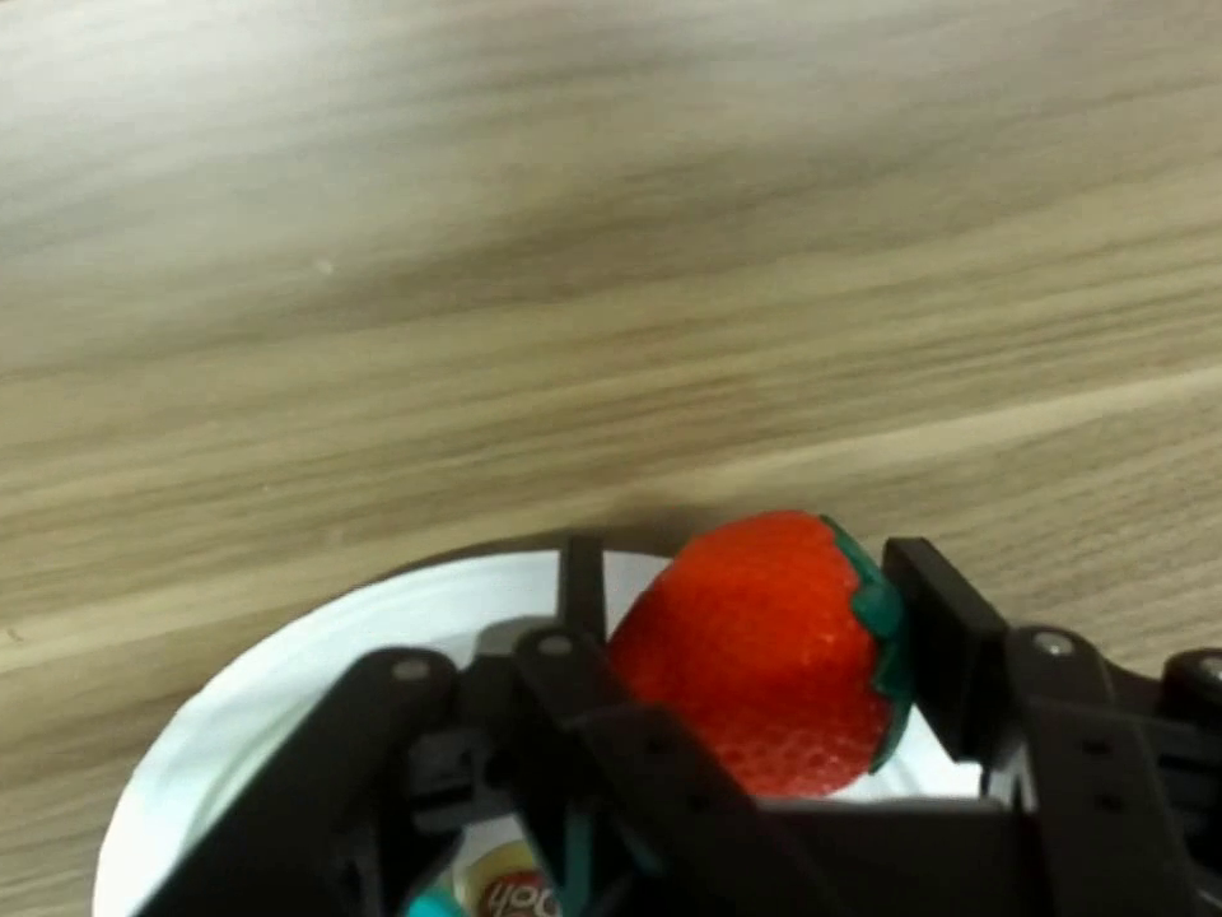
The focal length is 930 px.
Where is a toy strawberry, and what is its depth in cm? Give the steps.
Pixel: (760, 650)
Edge pixels: (675, 559), (896, 745)
Size in the image = sqrt((896 - 675)^2 + (745 - 559)^2) = 289 px
True size ≈ 4.6 cm
Depth = focal length * true size / size in the image = 930 * 4.6 / 289 = 14.8 cm
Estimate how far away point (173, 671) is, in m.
0.214
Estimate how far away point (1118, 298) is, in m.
0.194
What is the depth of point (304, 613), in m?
0.210
